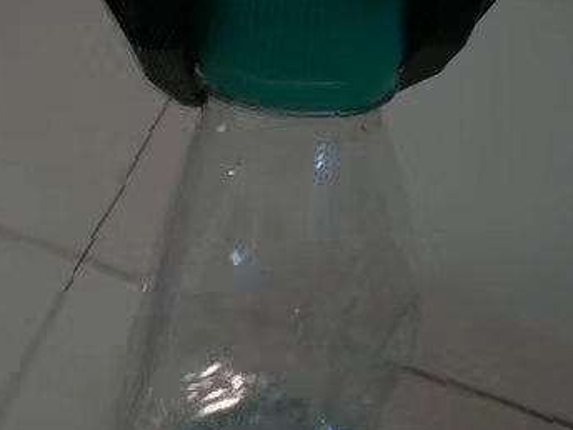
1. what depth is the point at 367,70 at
3.3 in.
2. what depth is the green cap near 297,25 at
3.0 in.
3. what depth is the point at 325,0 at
3.0 in.
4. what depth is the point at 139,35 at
3.3 in.
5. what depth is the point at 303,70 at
3.2 in.
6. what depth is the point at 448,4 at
3.2 in.
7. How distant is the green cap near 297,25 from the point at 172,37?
0.7 in.
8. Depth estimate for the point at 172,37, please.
3.3 in.
